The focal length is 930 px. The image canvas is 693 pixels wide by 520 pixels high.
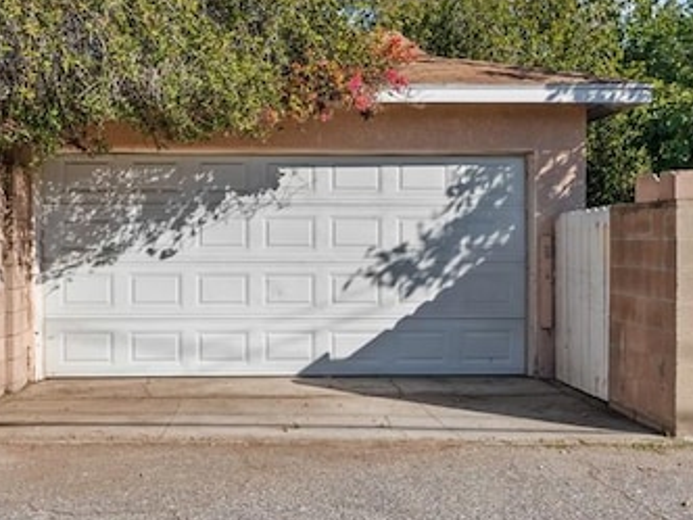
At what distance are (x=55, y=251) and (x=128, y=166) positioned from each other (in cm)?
113

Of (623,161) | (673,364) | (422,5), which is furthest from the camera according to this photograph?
(422,5)

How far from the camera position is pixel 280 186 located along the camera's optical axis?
30.9ft

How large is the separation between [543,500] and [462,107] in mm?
4738

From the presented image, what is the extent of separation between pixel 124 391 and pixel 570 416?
3.97m

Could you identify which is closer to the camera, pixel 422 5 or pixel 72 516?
pixel 72 516

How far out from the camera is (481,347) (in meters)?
9.55

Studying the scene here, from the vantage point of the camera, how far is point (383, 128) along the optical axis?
932 centimetres

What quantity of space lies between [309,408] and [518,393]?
2.02m

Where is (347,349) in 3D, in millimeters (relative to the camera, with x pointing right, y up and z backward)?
(3, -905, -9499)

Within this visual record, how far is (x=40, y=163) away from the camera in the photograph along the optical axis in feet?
28.7

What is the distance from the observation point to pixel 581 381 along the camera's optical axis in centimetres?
876

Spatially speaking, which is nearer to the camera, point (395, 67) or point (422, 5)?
point (395, 67)

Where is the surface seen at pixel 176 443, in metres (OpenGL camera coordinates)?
(-1.22, -1.31, -6.63)

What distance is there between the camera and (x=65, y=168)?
30.3ft

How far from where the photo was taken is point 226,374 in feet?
30.7

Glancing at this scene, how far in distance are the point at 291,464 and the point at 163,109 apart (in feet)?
9.35

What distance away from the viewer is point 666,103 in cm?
1027

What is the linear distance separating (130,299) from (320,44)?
10.5ft

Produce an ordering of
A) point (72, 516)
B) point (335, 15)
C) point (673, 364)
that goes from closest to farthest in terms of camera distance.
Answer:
point (72, 516) → point (673, 364) → point (335, 15)

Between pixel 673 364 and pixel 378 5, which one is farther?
pixel 378 5

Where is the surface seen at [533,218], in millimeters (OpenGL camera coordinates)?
(1849, 419, -9476)

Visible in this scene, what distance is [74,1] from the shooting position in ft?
19.4
